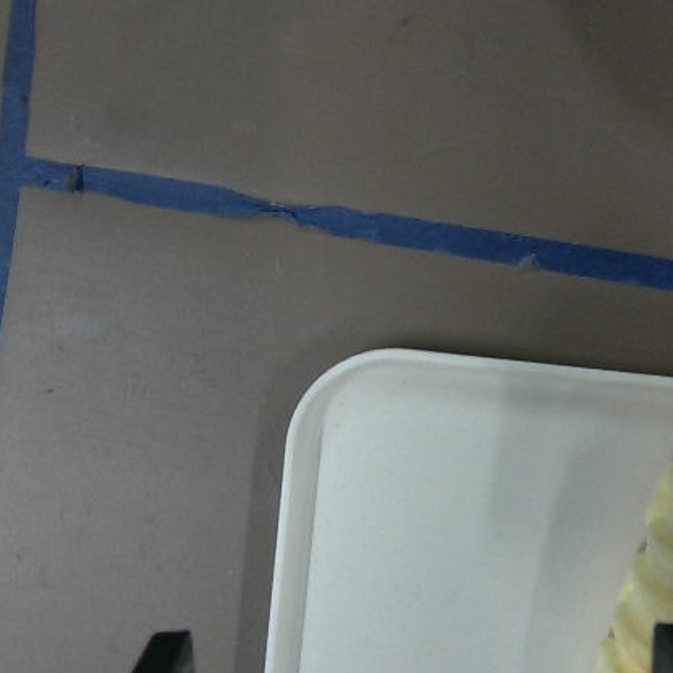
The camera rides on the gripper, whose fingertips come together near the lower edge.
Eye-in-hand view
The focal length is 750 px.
To line the gripper up with the plate seen at (465,497), it should move 2 cm right and 1 cm up.
From the viewpoint of this photo, the plate seen at (465,497) is 25 cm away.
